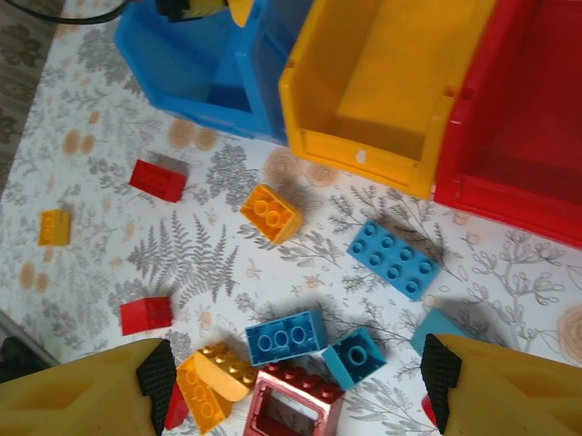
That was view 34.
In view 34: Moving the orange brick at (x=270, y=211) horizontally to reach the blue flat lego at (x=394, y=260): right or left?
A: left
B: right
B
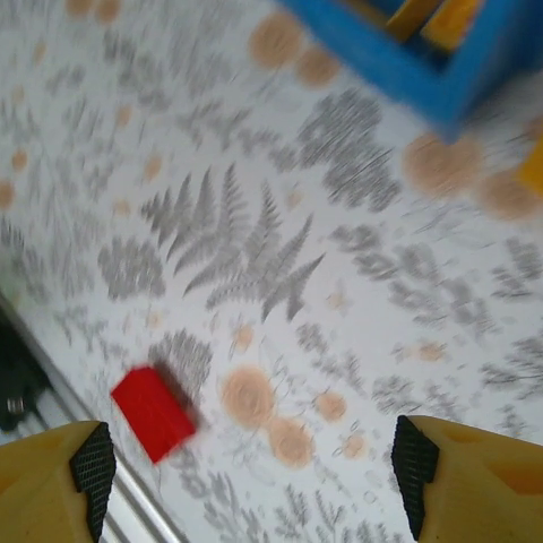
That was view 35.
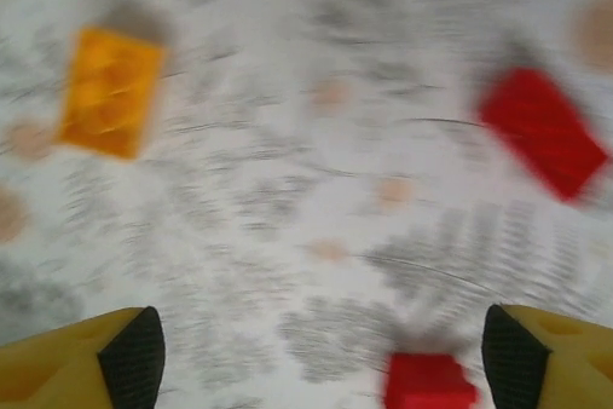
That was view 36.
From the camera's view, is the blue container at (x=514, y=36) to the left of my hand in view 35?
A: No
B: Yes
A
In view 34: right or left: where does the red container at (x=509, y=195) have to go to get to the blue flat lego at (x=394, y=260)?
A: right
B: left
B
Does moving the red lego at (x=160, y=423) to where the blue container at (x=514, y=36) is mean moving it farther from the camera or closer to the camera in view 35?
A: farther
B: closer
B
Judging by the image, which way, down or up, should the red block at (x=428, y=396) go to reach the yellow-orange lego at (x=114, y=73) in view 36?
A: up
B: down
A
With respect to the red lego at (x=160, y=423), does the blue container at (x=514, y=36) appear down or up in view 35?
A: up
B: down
A
